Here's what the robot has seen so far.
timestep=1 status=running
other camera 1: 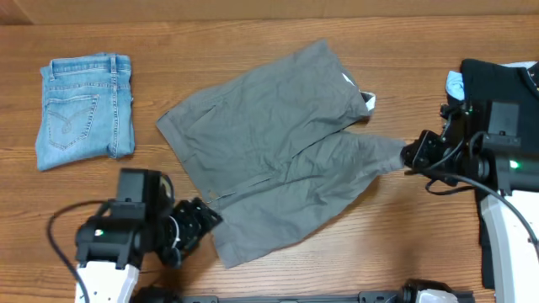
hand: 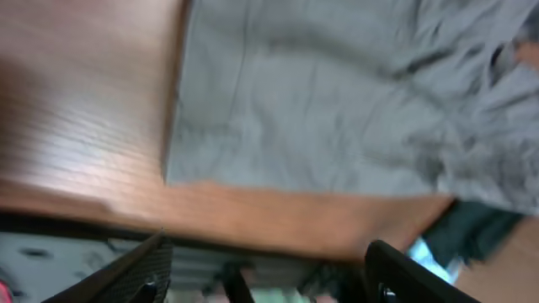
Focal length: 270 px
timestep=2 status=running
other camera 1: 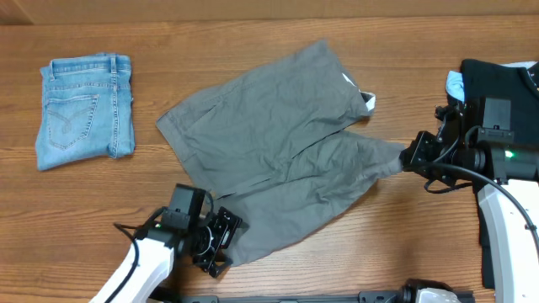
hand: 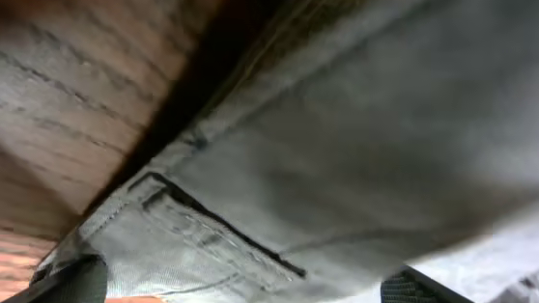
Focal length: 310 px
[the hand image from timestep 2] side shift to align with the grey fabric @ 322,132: 1.7 cm right
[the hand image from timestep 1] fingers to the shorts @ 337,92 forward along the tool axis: 20.0 cm
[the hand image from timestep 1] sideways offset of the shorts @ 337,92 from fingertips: 6.7 cm right
